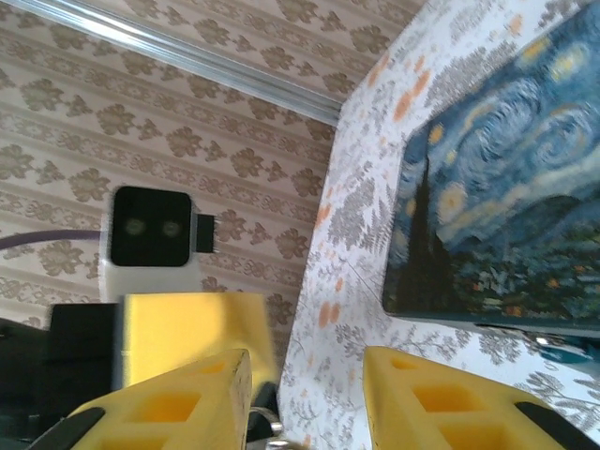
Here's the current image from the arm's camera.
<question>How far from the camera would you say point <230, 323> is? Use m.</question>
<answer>Somewhere near 0.108 m.</answer>
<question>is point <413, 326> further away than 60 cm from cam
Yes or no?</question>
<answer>no</answer>
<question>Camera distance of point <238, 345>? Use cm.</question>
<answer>The camera is 10.7 cm from point <238, 345>.</answer>
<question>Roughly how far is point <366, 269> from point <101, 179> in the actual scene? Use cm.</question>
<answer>Around 54.4 cm.</answer>
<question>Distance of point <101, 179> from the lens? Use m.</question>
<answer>Close to 0.694 m.</answer>
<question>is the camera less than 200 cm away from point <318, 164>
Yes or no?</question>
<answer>yes</answer>
